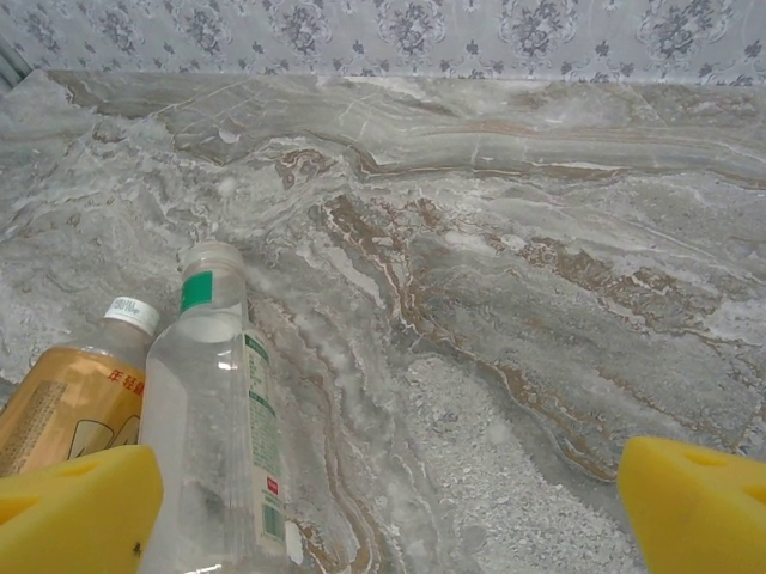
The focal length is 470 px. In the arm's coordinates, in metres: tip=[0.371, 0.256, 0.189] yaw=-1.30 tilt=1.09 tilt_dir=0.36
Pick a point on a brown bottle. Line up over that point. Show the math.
Brown bottle: pixel (76, 407)
Going straight down, the gripper lands at: (445, 562)
Error right in the image ≈ -0.176 m
Error up in the image ≈ 0.065 m
Image right, in the arm's axes = (cos(yaw), sin(yaw)) = (cos(-1.30), sin(-1.30)) = (0.267, -0.964)
Image up, in the arm's axes = (-sin(yaw), cos(yaw)) = (0.964, 0.267)
Move = error right * image right + error up * image up = -0.176 * (0.267, -0.964) + 0.065 * (0.964, 0.267) = (0.016, 0.187) m
Target = tip + move = (0.371, 0.256) + (0.016, 0.187) = (0.387, 0.443) m
Distance to move = sqrt(0.016^2 + 0.187^2) = 0.188 m
Already lined up (within 0.02 m)? 0.188 >= 0.02, so no
